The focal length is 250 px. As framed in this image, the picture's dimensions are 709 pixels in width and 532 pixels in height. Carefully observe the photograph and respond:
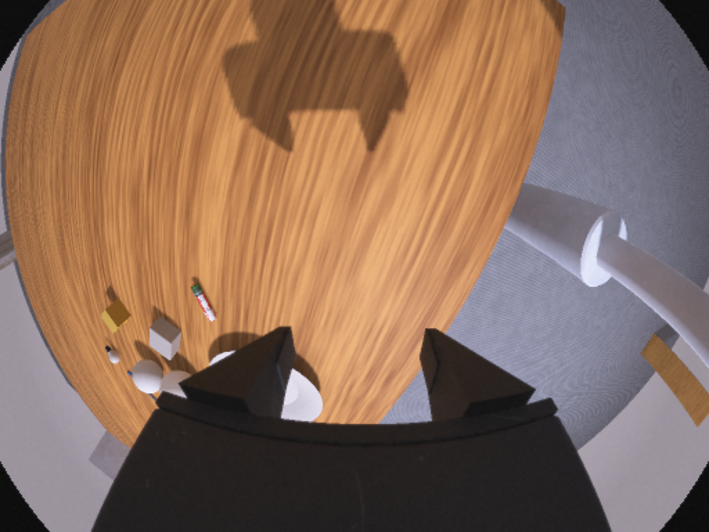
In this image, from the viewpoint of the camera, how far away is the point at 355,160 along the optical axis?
0.180 meters

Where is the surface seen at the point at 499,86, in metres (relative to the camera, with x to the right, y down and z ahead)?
(0.118, -0.146, 0.145)

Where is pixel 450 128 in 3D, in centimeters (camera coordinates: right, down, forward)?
(7.4, -10.6, 16.5)

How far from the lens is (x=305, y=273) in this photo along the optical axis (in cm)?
22.1

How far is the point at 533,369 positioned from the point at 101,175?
1771 mm

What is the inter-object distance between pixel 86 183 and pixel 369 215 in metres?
0.376

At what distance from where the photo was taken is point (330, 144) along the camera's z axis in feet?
0.576

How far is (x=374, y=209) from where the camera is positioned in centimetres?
19.5

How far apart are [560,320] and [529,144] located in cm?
126.1

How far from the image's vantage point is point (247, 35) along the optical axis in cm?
13.4

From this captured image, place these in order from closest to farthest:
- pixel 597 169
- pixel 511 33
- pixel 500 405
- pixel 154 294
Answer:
pixel 500 405 → pixel 511 33 → pixel 154 294 → pixel 597 169

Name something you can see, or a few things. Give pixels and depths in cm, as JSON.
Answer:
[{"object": "ball", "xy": [147, 376], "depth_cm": 26.3}, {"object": "block", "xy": [165, 338], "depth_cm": 24.0}, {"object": "battery", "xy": [204, 301], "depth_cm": 23.2}]

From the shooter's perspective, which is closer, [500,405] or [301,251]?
[500,405]

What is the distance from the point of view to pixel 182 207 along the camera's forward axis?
0.199 meters

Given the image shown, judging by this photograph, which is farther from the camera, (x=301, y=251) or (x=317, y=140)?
(x=301, y=251)

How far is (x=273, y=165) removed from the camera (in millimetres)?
183

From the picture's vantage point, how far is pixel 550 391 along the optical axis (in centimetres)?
121.0

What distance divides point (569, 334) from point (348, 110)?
1.545 meters
